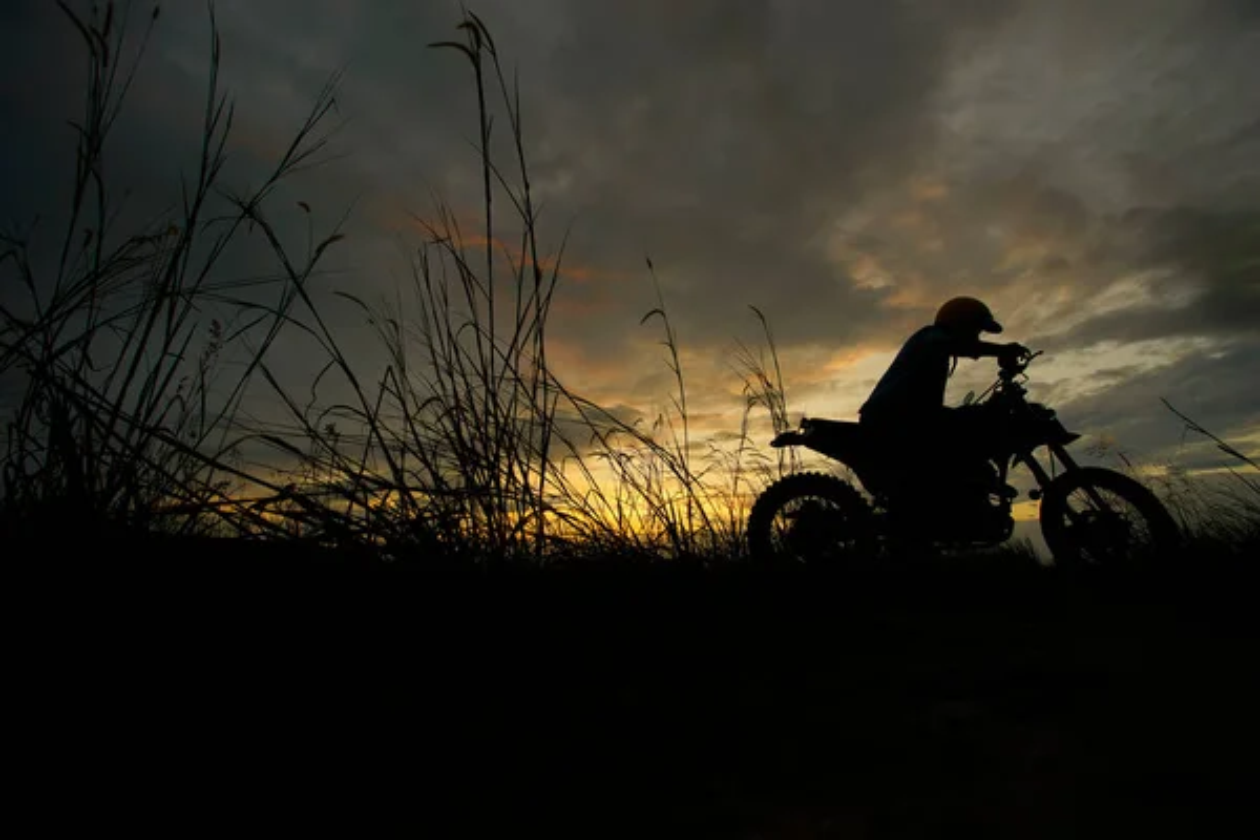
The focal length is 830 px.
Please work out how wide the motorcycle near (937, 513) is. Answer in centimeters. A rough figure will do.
Close to 88cm.
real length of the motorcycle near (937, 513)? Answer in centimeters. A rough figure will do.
185cm.
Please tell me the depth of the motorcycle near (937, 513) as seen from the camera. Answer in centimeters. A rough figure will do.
Roughly 396cm.
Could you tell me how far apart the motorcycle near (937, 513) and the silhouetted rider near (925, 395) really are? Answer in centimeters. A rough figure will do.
Estimated: 61cm.
